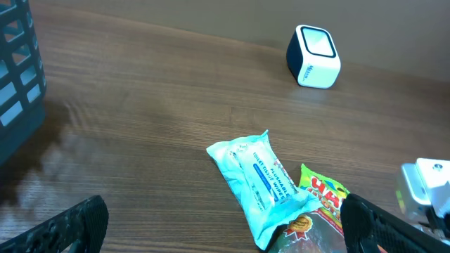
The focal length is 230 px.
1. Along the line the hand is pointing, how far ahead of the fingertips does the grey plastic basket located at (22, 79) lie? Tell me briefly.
0.143 metres or so.
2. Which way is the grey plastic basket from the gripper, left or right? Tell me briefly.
Left, as far as I can tell.
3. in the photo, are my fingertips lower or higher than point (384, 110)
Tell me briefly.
In the photo, the fingertips appear lower than point (384, 110).
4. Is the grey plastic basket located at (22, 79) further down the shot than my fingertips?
No.
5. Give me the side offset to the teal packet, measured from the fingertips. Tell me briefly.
Something like 0.048 metres to the right.
